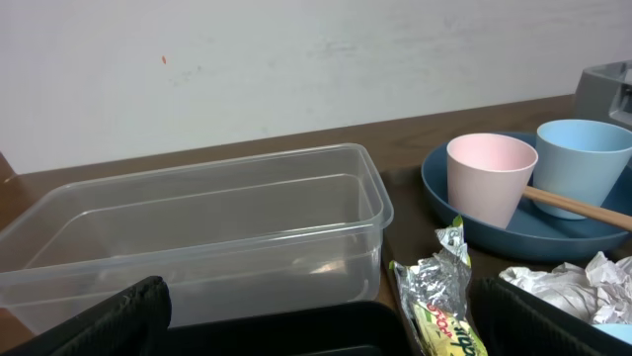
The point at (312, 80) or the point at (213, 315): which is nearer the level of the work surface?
point at (213, 315)

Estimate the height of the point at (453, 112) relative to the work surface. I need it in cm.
0.0

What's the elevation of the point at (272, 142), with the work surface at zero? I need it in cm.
0.0

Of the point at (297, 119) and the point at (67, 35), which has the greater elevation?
point at (67, 35)

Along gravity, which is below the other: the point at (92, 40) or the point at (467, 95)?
point at (467, 95)

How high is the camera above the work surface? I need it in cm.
23.7

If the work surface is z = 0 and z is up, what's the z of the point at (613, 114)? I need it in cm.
5.8

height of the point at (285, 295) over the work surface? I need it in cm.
3.2

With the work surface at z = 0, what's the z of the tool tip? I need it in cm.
16.0

